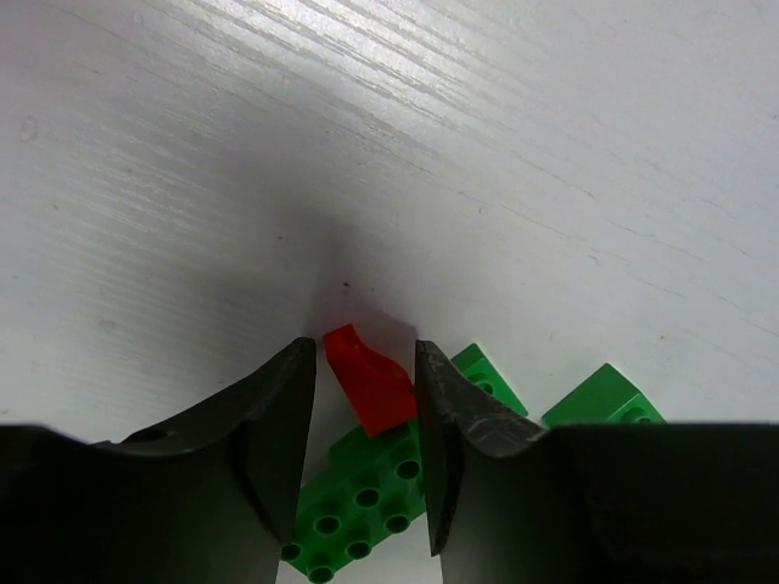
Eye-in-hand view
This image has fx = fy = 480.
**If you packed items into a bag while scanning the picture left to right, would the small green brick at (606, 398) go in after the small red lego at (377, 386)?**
yes

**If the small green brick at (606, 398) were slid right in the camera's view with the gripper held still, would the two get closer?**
no

